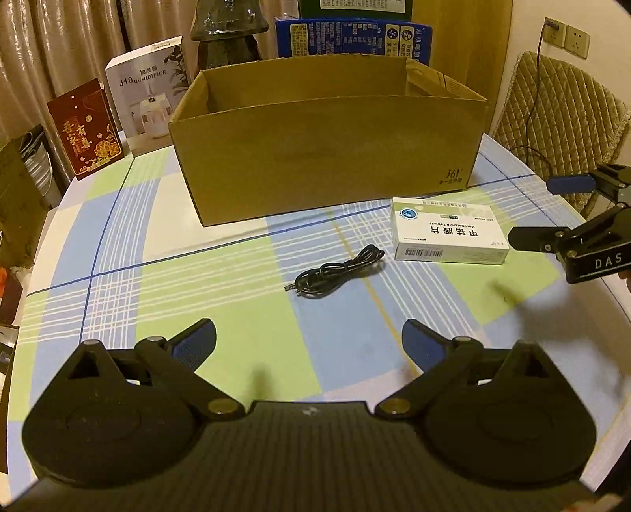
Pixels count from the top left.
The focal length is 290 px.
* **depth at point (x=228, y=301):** 25 centimetres
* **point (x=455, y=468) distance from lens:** 4 centimetres
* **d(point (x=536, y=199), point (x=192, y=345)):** 47 centimetres
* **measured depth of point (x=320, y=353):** 22 centimetres
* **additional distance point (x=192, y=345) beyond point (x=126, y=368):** 3 centimetres
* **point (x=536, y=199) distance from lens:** 34 centimetres
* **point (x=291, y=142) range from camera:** 26 centimetres
